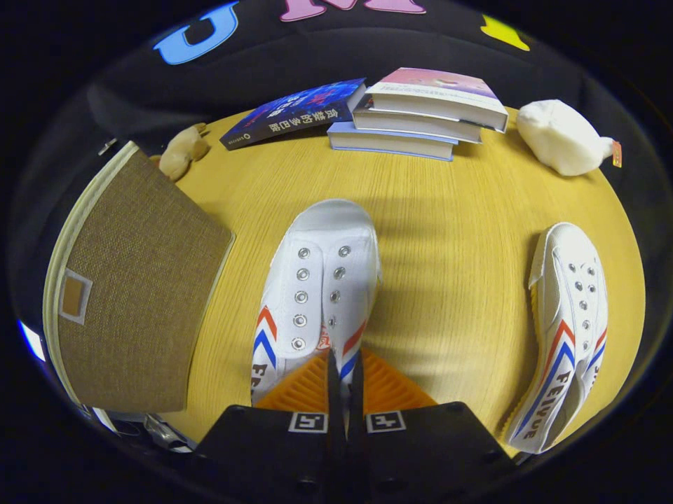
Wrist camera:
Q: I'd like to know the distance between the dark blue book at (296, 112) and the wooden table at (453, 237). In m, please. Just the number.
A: 0.293
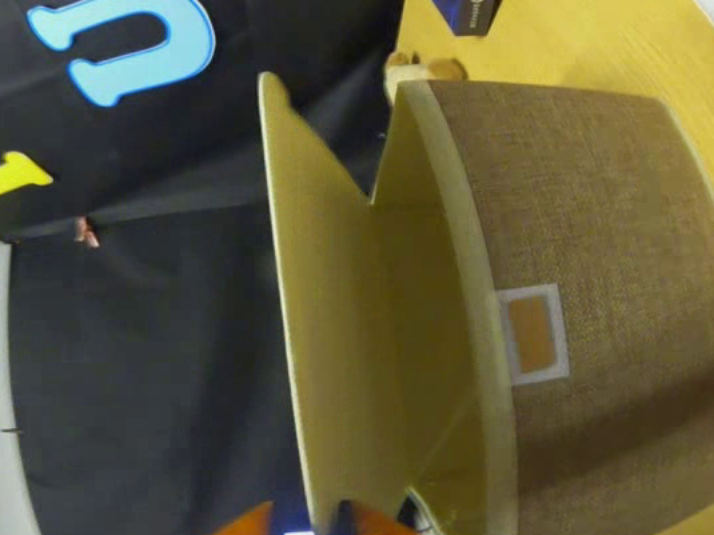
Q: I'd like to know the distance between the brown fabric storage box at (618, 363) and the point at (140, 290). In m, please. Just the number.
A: 1.214
